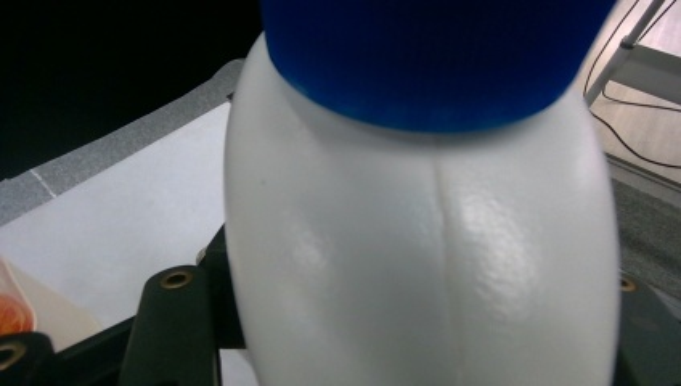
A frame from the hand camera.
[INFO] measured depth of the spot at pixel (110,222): 0.382 meters
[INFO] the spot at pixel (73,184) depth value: 1.233 meters
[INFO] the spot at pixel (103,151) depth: 1.335 meters
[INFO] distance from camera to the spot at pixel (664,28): 1.379 meters
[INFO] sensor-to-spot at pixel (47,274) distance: 0.342 meters
